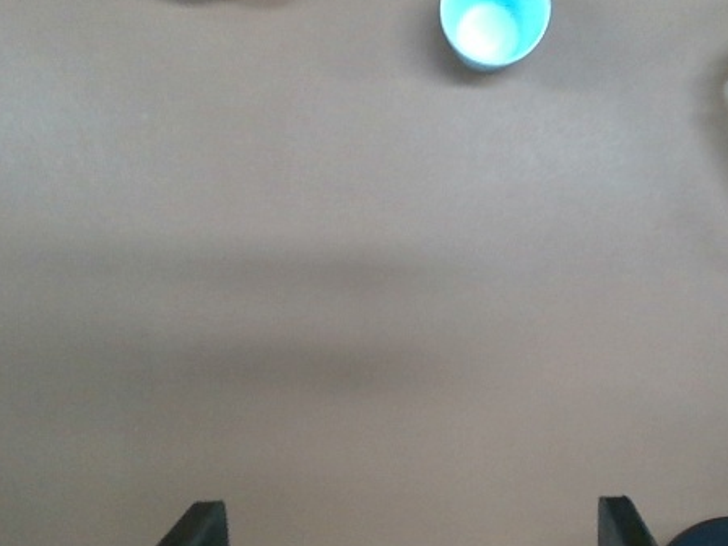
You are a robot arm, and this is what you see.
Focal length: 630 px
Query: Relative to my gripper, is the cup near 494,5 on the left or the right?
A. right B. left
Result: A
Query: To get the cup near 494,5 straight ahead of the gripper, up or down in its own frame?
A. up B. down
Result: A
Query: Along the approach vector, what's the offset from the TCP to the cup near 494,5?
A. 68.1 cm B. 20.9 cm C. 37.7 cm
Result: C
